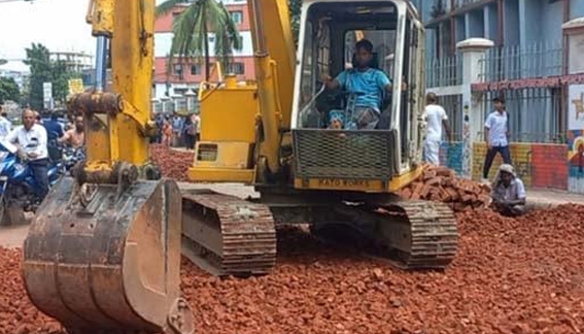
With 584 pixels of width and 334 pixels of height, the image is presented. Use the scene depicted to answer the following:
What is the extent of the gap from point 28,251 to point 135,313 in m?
0.65

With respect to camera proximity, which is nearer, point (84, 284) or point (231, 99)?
point (84, 284)

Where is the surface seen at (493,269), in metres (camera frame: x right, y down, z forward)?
(1.80, 0.91, 7.56)

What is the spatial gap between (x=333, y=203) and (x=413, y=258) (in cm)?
108

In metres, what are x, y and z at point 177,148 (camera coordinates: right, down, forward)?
(-4.92, -0.78, 36.60)

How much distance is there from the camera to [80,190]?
4.65 m

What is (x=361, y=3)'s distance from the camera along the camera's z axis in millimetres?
7790

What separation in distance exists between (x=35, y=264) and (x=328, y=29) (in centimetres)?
458

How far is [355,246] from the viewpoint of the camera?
8773 millimetres

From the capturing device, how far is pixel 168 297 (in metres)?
4.83

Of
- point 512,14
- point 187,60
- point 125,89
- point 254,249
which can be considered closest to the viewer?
point 125,89

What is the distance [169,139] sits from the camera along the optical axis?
38914 millimetres

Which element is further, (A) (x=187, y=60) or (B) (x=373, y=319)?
(A) (x=187, y=60)

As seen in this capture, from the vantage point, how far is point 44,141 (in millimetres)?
11355

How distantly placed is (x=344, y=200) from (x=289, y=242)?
1185 millimetres

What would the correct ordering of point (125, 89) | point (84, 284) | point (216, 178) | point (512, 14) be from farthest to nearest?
point (512, 14) → point (216, 178) → point (125, 89) → point (84, 284)

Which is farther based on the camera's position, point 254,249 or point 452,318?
point 254,249

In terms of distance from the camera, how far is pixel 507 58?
649 inches

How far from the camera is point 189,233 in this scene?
27.7 ft

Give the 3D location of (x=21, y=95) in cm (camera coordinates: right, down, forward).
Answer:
(-2527, -668, 7946)

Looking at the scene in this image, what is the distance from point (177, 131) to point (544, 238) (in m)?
32.6

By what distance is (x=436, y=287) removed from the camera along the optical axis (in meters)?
6.79

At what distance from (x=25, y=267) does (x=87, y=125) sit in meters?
1.03
